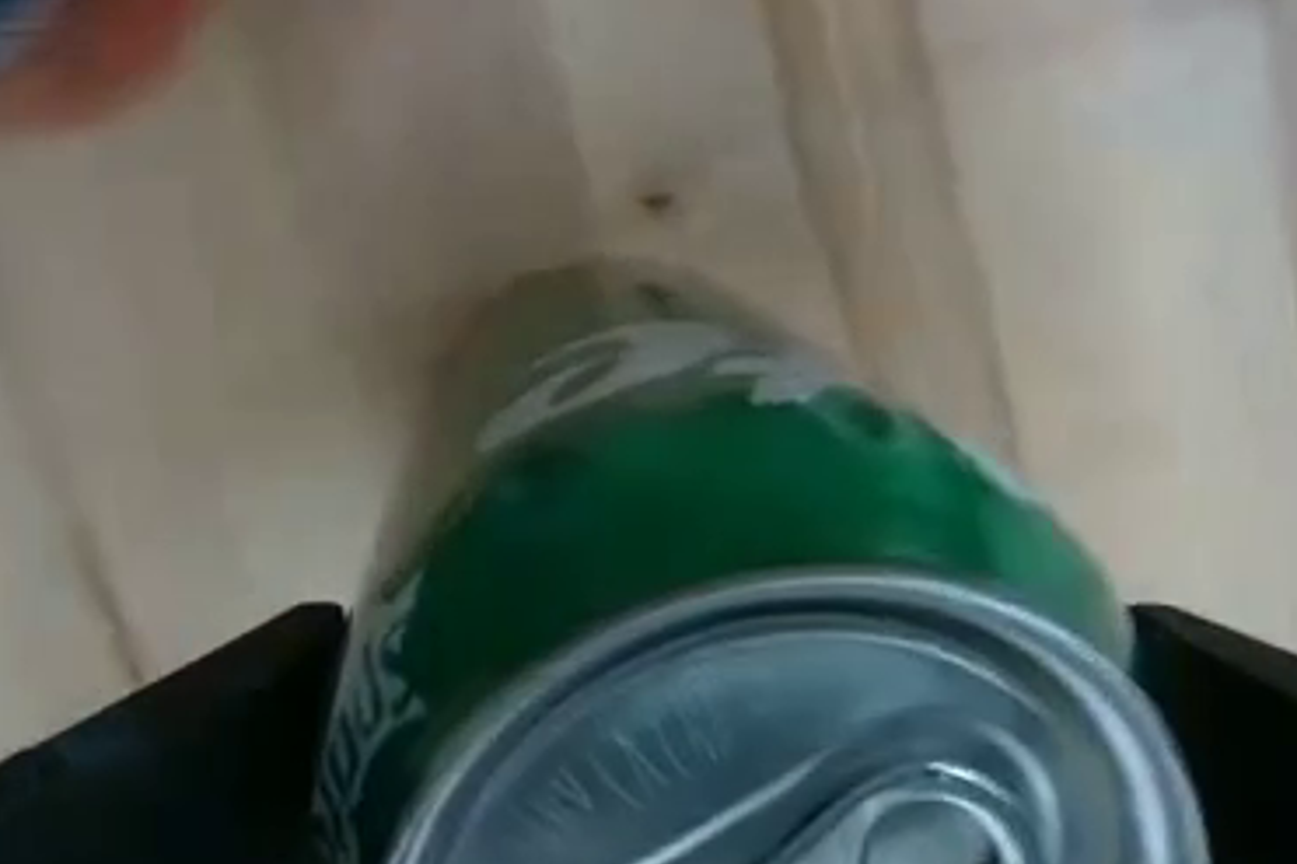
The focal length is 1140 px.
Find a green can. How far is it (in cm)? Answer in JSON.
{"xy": [697, 515], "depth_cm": 6.8}
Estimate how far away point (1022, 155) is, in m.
0.181
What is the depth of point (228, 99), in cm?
16.5
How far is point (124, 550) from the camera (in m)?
0.181
